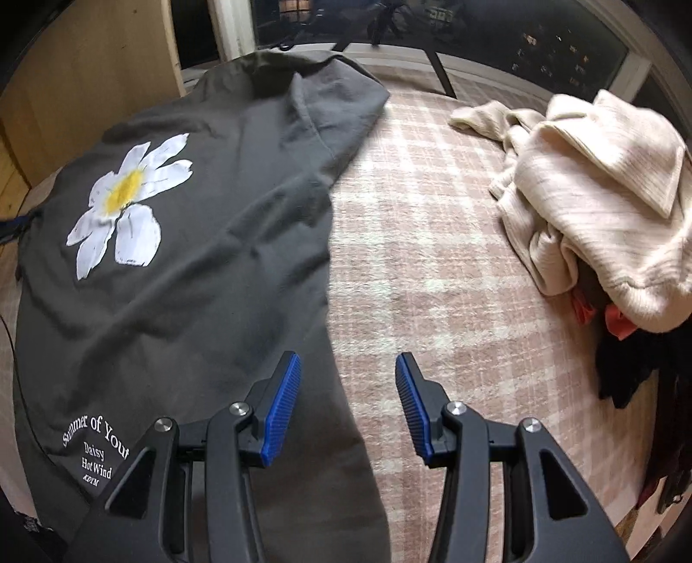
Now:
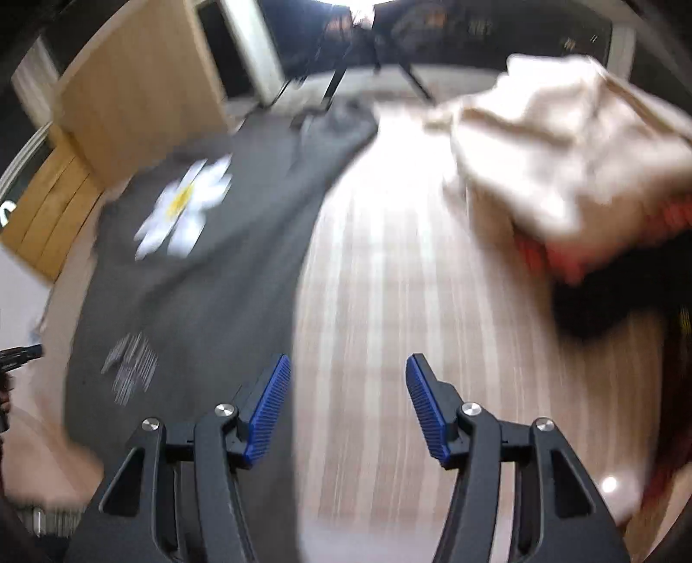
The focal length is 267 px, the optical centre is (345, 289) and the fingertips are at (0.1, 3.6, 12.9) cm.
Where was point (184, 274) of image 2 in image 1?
[153, 292]
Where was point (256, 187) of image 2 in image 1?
[235, 175]
